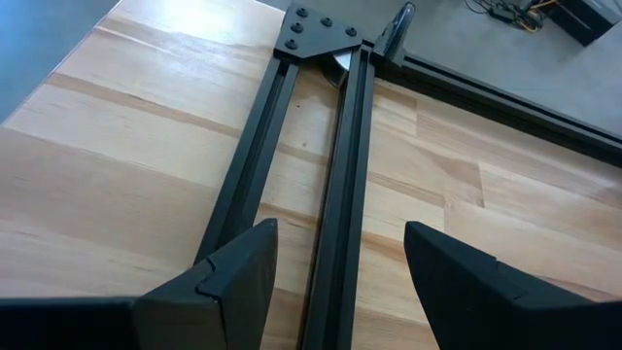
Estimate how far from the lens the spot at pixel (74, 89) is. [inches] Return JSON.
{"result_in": 7.7}
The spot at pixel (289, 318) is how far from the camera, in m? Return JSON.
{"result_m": 0.167}
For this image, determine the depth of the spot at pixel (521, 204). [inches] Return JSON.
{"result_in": 10.3}
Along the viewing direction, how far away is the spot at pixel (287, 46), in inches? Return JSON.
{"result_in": 9.7}
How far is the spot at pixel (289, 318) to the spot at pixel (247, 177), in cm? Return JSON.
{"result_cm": 8.3}
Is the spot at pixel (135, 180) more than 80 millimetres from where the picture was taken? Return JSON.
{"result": true}
